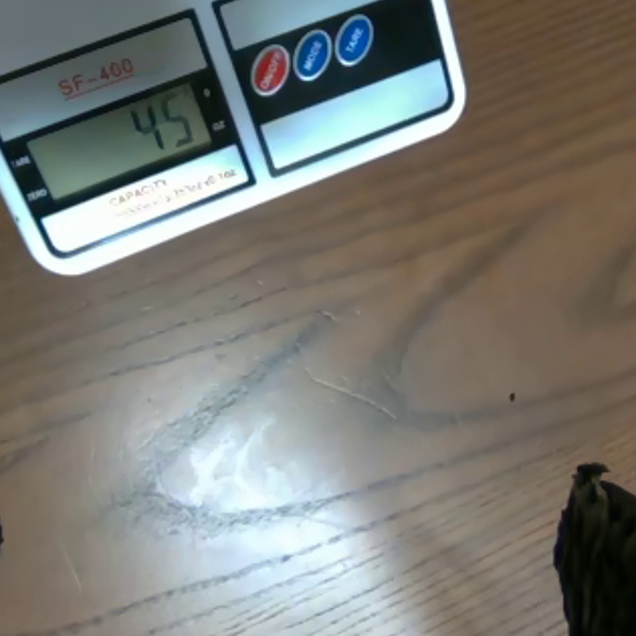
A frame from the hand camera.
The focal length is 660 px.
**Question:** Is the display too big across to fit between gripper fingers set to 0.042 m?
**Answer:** Nope.

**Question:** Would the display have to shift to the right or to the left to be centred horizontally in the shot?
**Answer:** right

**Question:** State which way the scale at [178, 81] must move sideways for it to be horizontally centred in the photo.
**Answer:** right

